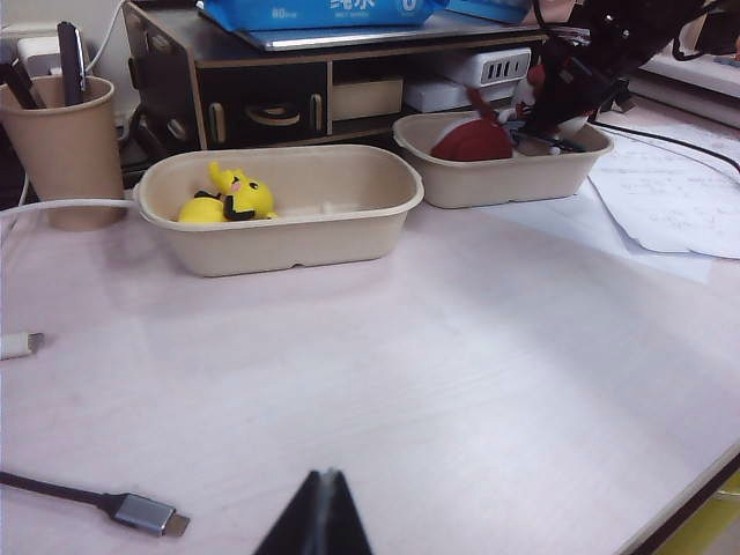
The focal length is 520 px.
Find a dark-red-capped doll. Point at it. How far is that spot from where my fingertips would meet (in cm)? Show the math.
Where the fingertips would meet: at (328, 489), depth: about 9.5 cm
Dark-red-capped doll: at (470, 141), depth: about 40.9 cm
Ahead = object depth - fingertip depth = 40.9 - 9.5 = 31.4 cm
Right of the fingertips: about 7.9 cm
Down from the fingertips: about -14.5 cm
Straight-line distance = sqrt(ahead^2 + right^2 + down^2) = sqrt(31.4^2 + 7.9^2 + (-14.5)^2) = 35.5 cm
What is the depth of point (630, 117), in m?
0.660
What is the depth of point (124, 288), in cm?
32.9
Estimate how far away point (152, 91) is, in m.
0.453
